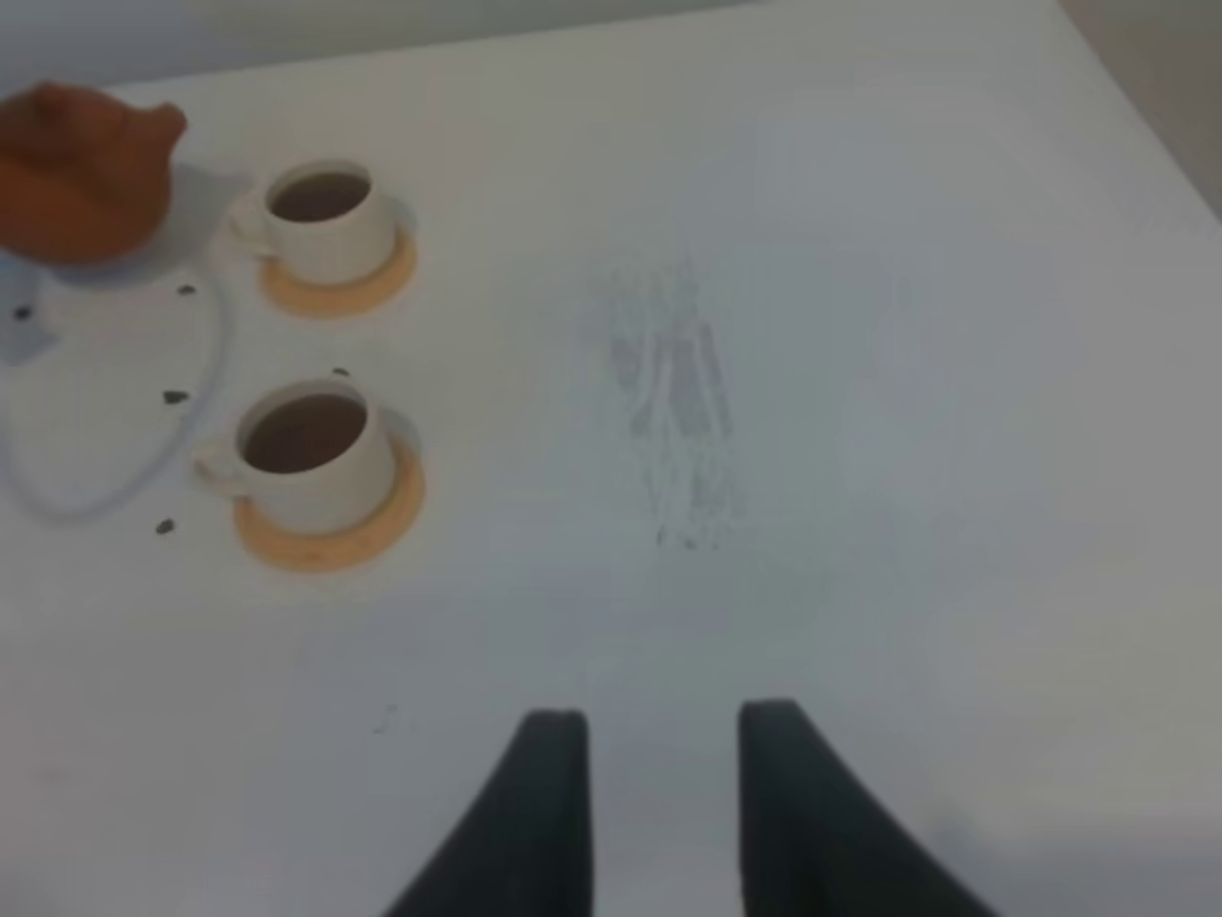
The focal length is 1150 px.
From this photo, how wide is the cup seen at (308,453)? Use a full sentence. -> From the image, the width of the cup seen at (308,453) is estimated at 5.4cm.
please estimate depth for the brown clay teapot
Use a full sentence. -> By my estimate, the brown clay teapot is 47.9cm from the camera.
